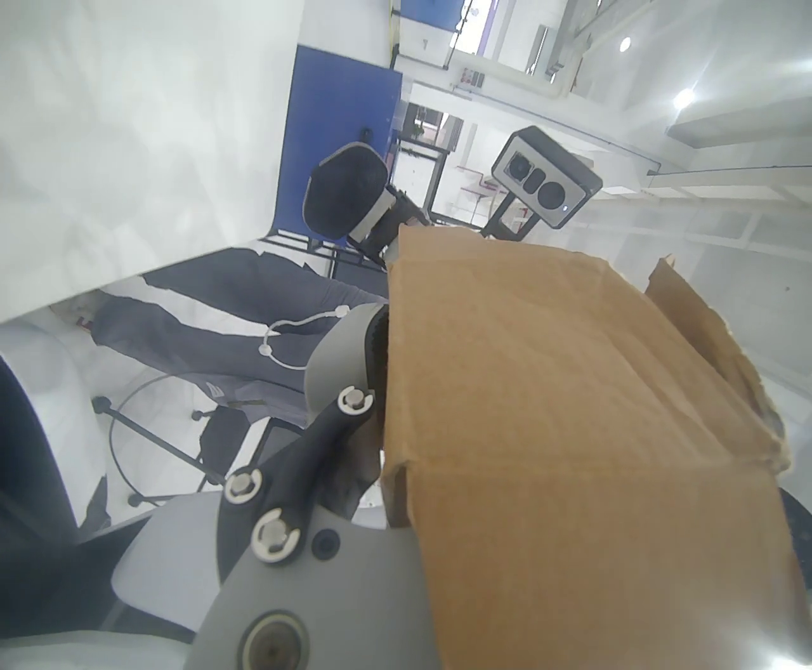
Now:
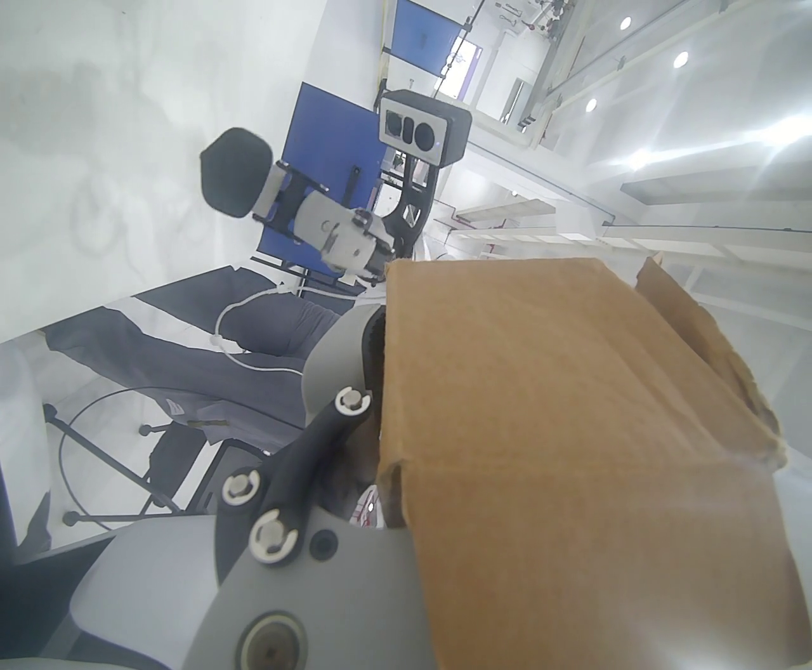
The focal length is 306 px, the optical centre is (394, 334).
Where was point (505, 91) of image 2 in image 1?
[528, 39]
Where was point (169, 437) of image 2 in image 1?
[216, 420]
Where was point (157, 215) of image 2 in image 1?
[155, 189]
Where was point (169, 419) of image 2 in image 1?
[213, 402]
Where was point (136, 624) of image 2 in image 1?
[174, 596]
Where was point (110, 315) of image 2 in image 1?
[148, 308]
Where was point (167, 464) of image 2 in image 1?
[216, 445]
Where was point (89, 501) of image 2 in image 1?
[150, 483]
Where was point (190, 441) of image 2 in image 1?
[236, 422]
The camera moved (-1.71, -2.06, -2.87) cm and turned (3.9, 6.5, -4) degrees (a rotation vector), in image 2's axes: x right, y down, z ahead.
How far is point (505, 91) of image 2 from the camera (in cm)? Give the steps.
Same point in image 1: (528, 39)
Lens distortion: too large to triangulate
Estimated depth ≈ 575.7 cm
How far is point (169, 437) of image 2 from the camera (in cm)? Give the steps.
Same point in image 1: (216, 420)
Lens distortion: too large to triangulate
Estimated depth ≈ 116.4 cm
